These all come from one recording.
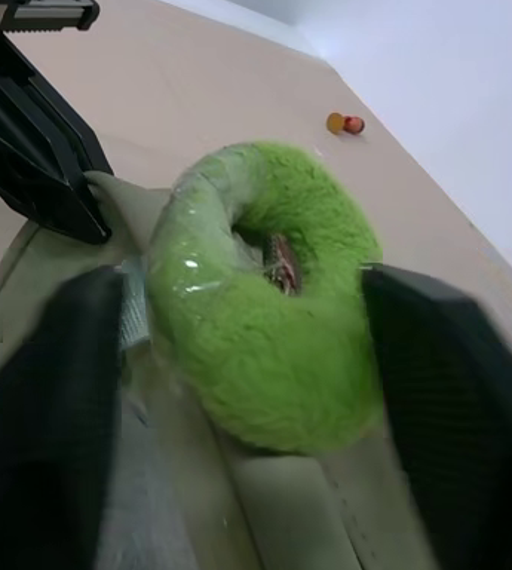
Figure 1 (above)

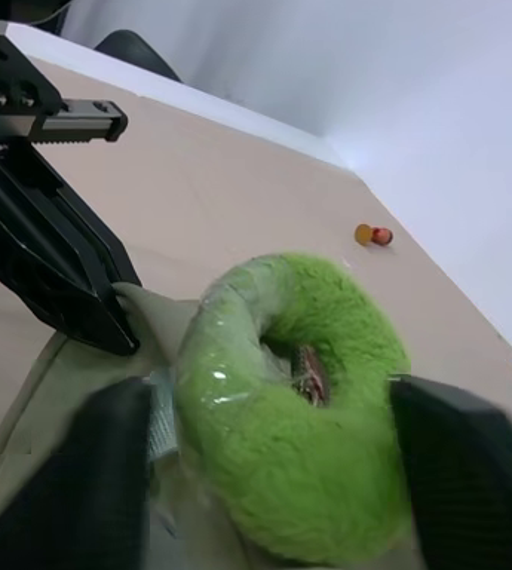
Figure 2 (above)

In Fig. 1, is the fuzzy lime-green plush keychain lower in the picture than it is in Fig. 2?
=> no
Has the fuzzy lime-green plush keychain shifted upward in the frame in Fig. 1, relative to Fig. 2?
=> yes
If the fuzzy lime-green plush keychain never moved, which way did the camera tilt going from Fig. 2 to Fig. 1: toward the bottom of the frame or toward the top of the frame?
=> toward the bottom of the frame
